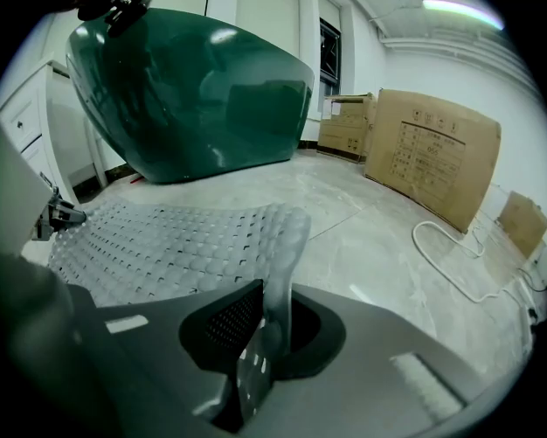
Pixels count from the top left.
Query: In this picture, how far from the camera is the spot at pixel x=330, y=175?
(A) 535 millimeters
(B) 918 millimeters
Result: A
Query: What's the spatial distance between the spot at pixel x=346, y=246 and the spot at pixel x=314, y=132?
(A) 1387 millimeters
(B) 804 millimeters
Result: A
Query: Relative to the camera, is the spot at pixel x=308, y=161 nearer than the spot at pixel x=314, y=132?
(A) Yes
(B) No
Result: A
